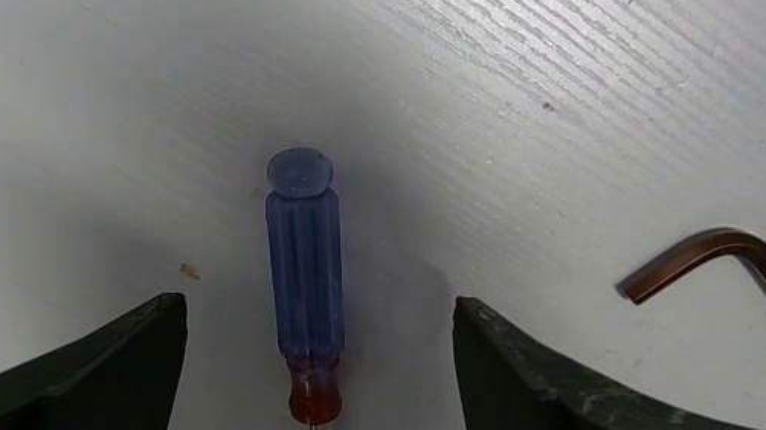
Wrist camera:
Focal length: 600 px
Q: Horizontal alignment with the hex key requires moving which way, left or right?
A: right
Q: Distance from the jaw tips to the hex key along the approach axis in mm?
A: 14 millimetres
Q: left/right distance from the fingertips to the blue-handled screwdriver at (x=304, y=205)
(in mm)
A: left: 3 millimetres
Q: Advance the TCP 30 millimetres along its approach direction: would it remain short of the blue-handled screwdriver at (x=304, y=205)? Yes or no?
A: no
